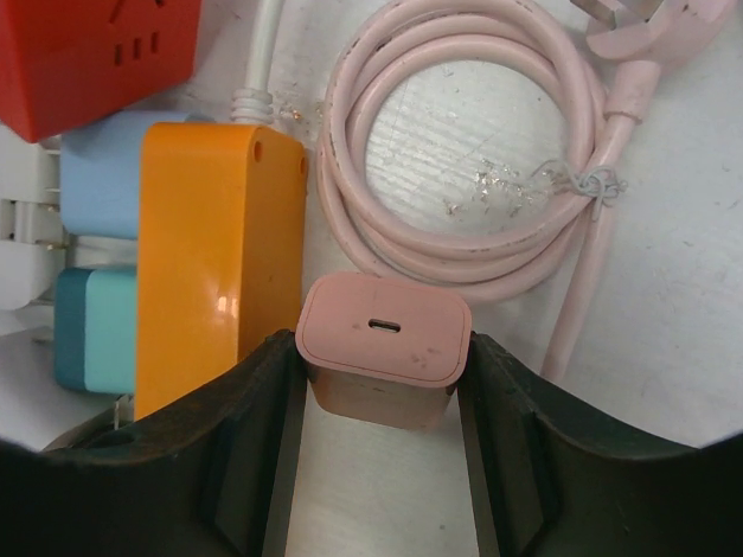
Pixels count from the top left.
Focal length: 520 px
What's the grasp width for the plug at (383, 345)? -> 1.6 inches
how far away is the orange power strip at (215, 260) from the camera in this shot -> 5.3 inches
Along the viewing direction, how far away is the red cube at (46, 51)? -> 4.9 inches
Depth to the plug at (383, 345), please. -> 4.9 inches
